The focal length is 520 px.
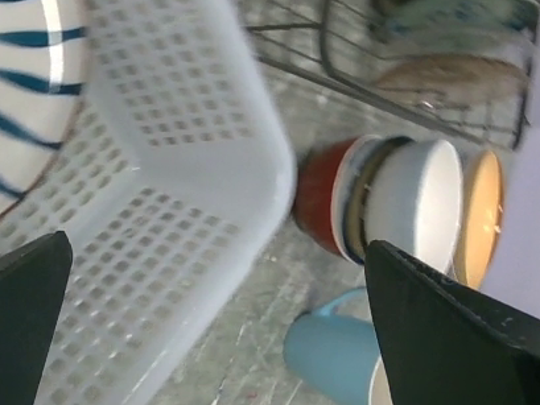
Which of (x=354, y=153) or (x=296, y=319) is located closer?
(x=354, y=153)

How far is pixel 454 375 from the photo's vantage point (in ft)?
0.295

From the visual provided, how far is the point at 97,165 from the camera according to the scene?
0.319 metres

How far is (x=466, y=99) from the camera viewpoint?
1.883 feet

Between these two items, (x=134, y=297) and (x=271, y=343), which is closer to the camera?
(x=134, y=297)

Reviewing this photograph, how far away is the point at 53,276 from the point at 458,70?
1.542 ft

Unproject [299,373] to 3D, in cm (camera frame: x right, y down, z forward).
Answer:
(2.7, 16.6, 50.9)

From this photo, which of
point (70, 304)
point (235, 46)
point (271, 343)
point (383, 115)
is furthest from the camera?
point (383, 115)

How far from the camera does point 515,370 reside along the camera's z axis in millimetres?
71

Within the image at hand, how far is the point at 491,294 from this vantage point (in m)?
0.976

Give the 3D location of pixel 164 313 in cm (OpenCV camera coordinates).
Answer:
(-5.6, 5.8, 26.9)

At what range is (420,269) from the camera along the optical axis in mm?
117

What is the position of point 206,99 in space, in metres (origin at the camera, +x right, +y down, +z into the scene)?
(-0.036, -0.059, 0.290)

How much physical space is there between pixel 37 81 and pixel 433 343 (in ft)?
0.726

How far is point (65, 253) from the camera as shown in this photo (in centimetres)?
14.7

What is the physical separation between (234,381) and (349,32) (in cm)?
35.3

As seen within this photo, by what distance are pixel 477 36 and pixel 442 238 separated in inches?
7.67

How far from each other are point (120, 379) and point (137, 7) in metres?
0.188

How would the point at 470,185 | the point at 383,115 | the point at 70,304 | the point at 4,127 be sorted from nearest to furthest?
the point at 4,127 → the point at 70,304 → the point at 383,115 → the point at 470,185

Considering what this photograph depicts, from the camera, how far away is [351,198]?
1.371ft

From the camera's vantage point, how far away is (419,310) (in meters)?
0.107

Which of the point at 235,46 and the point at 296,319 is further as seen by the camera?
the point at 296,319

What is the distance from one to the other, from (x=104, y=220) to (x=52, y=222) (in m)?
0.033
